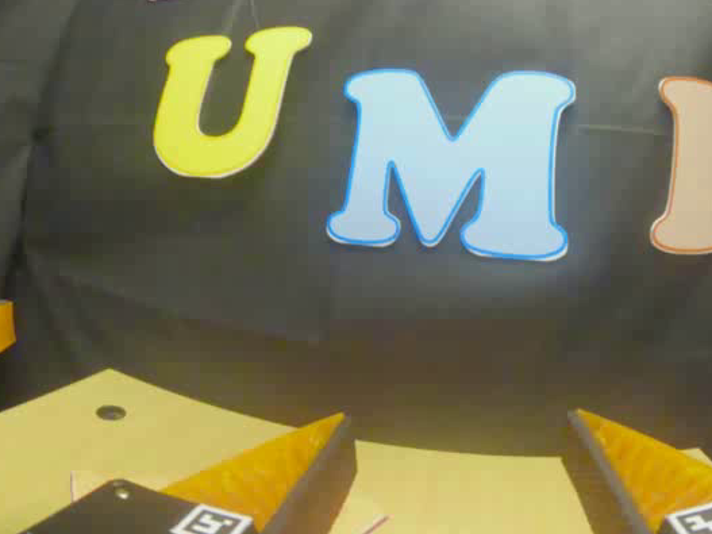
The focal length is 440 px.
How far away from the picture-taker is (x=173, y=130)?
70.3 centimetres

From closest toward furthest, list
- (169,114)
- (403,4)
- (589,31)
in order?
1. (589,31)
2. (403,4)
3. (169,114)

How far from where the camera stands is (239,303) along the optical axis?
2.257 feet

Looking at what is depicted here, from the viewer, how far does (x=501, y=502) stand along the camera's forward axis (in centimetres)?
45.7

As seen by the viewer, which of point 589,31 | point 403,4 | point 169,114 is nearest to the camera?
point 589,31

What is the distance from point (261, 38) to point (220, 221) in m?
0.38

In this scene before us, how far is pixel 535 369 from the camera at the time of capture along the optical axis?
0.57m

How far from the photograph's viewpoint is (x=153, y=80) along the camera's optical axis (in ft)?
2.34

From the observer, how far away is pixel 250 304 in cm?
68.3

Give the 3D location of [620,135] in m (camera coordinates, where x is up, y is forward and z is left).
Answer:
(0.216, 0.514, -0.377)

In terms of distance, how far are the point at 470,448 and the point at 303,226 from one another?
46.2cm

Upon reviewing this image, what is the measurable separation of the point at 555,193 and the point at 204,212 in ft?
1.84

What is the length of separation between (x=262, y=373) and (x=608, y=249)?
57.3 cm

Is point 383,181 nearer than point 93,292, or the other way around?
point 383,181

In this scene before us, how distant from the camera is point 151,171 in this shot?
2.360ft

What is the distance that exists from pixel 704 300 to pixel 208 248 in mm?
796

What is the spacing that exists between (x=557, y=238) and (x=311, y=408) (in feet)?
1.56

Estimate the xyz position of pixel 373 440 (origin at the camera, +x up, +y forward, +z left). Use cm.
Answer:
(-30.7, 63.2, -1.4)

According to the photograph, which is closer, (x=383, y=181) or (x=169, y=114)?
(x=383, y=181)

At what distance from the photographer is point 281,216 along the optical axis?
2.209 feet

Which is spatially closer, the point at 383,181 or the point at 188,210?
the point at 383,181

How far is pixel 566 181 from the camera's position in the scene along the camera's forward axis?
0.54 meters

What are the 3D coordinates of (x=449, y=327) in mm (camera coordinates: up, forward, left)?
(-99, 596, -129)
